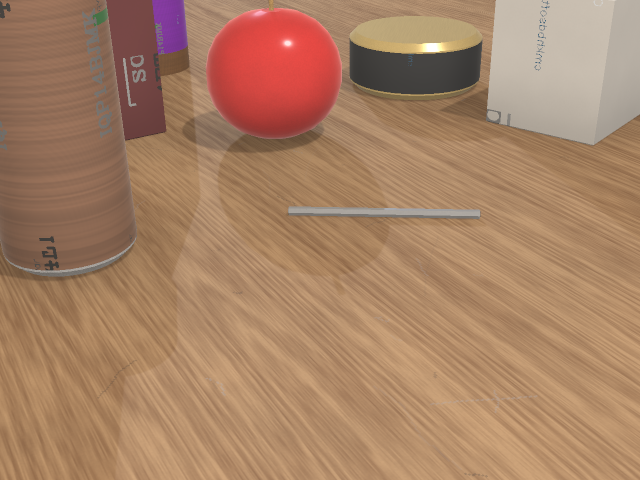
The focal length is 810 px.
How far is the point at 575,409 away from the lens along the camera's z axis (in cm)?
24.0

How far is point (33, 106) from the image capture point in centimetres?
28.0

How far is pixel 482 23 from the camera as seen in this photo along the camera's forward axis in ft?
2.25

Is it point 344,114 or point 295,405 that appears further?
point 344,114

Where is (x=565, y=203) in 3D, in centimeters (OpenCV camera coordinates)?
(11.1, -1.6, 36.7)

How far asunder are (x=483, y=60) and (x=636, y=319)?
1.112 feet

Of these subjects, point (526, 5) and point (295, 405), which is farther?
point (526, 5)

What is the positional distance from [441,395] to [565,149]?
222mm

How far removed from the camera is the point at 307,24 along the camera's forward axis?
0.42 meters

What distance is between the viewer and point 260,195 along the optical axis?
38.0 centimetres

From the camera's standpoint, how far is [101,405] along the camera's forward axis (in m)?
0.24

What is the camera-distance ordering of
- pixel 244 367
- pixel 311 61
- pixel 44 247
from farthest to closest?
pixel 311 61, pixel 44 247, pixel 244 367

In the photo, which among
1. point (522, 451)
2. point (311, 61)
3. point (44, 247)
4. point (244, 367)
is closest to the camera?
point (522, 451)

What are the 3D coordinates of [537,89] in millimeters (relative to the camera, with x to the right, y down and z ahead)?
(117, -81, 438)

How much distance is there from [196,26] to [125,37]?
27.9cm

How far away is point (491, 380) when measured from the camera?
253 millimetres

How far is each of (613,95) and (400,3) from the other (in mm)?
375

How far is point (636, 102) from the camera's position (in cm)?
46.0

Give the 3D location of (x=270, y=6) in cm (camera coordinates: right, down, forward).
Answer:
(-2.6, -12.1, 42.2)

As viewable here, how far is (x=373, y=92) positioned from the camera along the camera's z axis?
510mm

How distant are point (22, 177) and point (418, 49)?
0.27m

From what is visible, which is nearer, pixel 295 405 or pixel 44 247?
pixel 295 405

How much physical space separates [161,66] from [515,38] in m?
0.25
